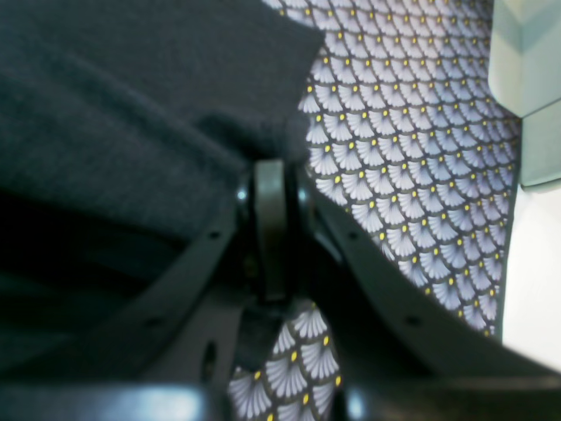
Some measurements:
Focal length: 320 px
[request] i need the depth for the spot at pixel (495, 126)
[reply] 0.385 meters
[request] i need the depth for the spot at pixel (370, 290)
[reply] 0.065 meters
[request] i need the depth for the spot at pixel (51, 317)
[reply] 0.156 meters
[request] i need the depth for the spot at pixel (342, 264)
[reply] 0.077 meters
